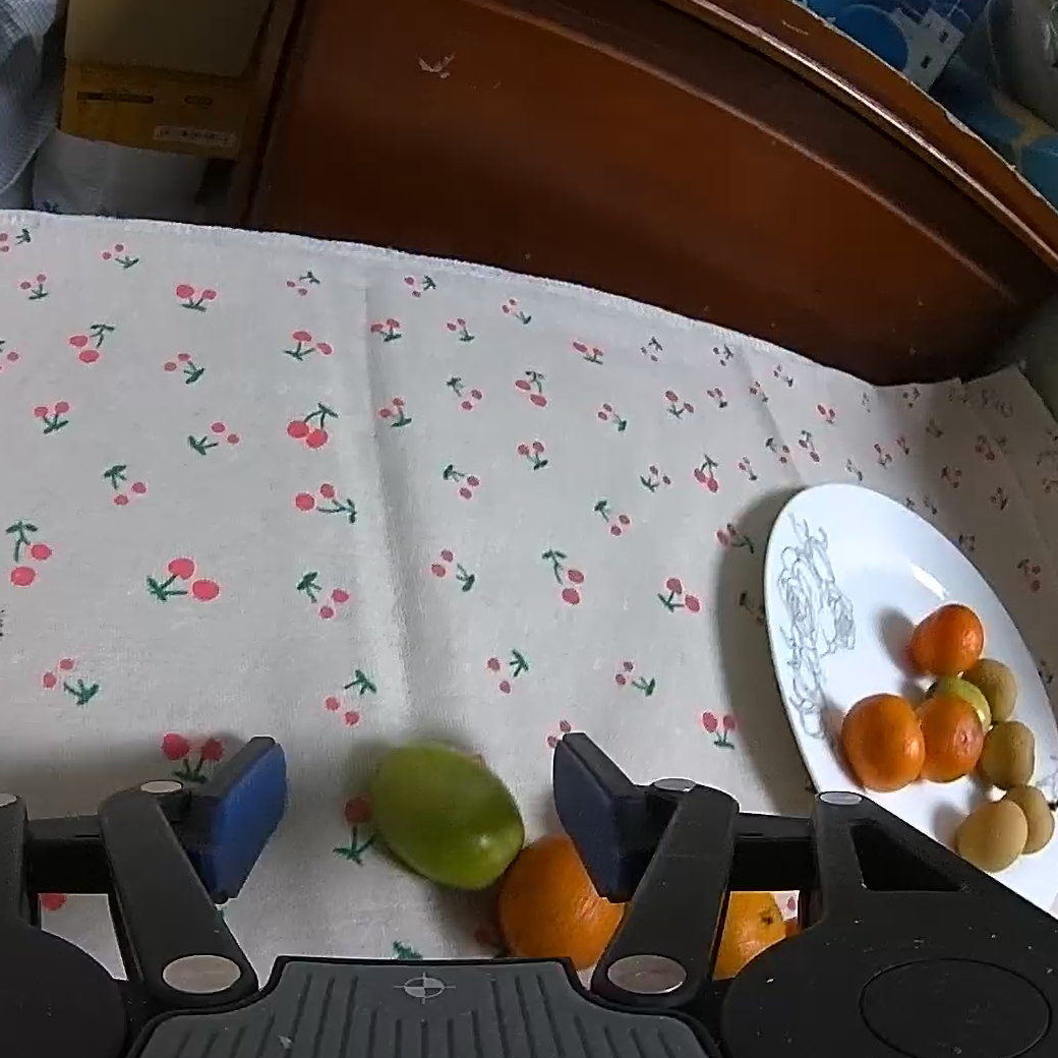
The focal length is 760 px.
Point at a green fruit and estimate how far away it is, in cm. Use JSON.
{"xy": [446, 816], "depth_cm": 15.4}
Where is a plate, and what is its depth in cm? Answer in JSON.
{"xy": [862, 560], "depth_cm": 28.4}
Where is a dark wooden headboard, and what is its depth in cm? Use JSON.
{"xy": [628, 152], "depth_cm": 30.2}
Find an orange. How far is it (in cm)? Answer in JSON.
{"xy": [550, 898], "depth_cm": 14.7}
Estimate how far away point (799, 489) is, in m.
0.30
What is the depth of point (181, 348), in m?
0.22
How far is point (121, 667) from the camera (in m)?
0.17
